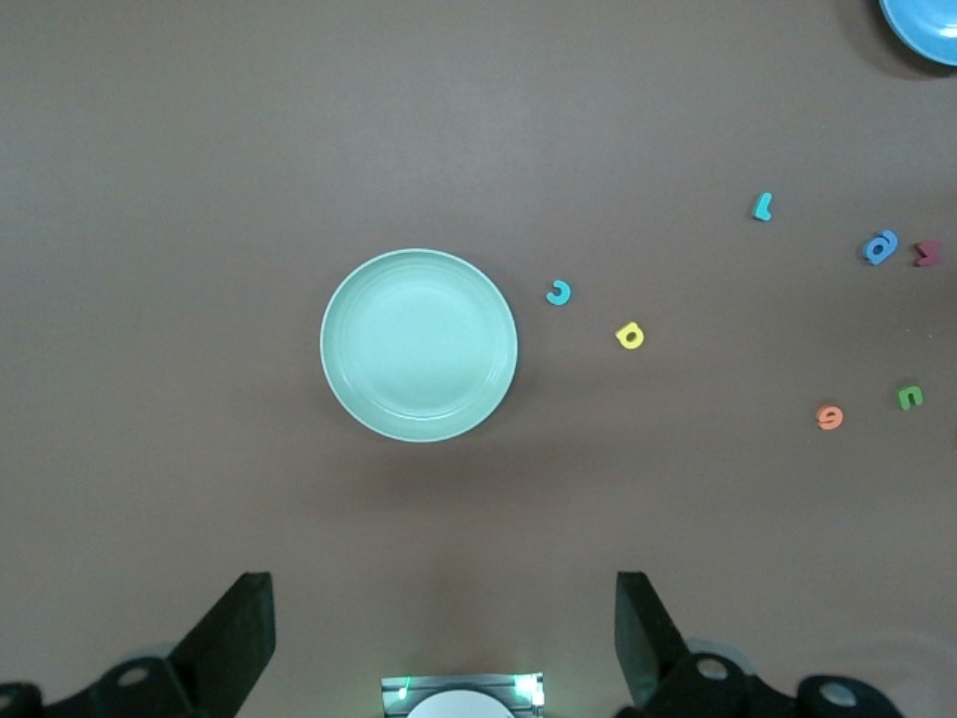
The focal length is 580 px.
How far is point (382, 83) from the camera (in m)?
0.55
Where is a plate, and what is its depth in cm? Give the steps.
Location: (416, 337)
Endpoints: (320, 344), (516, 344)
Size in the image = 516 - 320 = 196 px
True size ≈ 19.6 cm
Depth = focal length × true size / size in the image = 580 × 19.6 / 196 = 58.0 cm
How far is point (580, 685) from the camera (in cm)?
70.2
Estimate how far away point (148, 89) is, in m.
0.55
